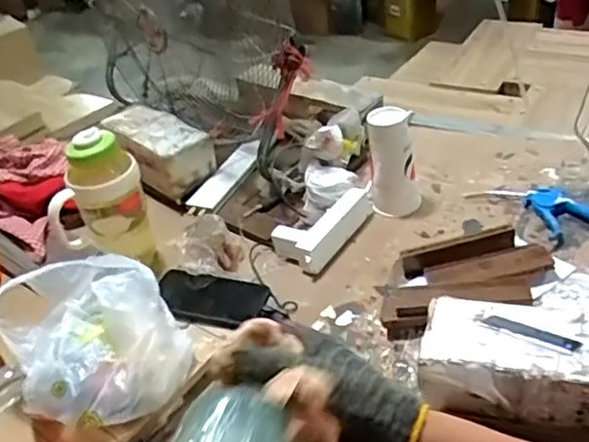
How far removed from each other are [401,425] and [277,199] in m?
0.699

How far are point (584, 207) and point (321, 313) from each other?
442mm

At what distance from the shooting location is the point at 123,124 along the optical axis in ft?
3.968

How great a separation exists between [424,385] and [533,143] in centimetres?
67.0

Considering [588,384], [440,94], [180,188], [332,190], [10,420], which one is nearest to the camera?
[588,384]

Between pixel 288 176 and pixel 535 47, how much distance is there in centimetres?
156.0

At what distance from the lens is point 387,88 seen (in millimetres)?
2250

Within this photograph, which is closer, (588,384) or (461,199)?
(588,384)

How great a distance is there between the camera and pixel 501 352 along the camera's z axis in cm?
61.3

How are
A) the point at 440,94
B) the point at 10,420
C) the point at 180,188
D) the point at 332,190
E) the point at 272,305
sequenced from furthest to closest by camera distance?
the point at 440,94, the point at 180,188, the point at 332,190, the point at 272,305, the point at 10,420

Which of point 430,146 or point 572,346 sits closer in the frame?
point 572,346

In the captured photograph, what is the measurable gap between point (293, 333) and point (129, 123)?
85.4 centimetres

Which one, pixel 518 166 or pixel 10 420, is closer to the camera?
pixel 10 420

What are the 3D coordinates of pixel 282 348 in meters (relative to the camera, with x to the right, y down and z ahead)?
(-0.008, 0.093, 0.448)

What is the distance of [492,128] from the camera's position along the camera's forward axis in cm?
123.2

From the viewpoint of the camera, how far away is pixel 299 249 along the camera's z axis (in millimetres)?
941

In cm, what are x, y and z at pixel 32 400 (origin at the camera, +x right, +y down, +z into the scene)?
(-29.0, 20.0, 69.1)

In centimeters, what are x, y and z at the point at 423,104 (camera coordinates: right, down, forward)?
(46.0, -41.3, 214.4)

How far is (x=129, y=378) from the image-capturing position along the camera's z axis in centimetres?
72.2

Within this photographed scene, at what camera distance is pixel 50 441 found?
72.9 centimetres

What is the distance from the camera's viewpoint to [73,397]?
699mm

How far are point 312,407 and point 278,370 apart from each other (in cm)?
5.5

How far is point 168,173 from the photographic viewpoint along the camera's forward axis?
3.675 feet
